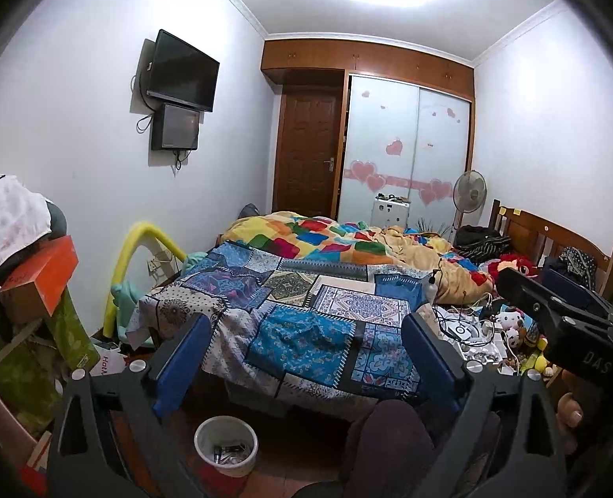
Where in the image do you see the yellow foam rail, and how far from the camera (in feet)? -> (122,261), 3.4 feet
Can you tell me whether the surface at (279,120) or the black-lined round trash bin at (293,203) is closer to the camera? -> black-lined round trash bin not found
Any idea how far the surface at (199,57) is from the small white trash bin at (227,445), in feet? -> 6.8 feet
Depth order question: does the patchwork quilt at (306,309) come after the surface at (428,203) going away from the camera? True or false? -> false
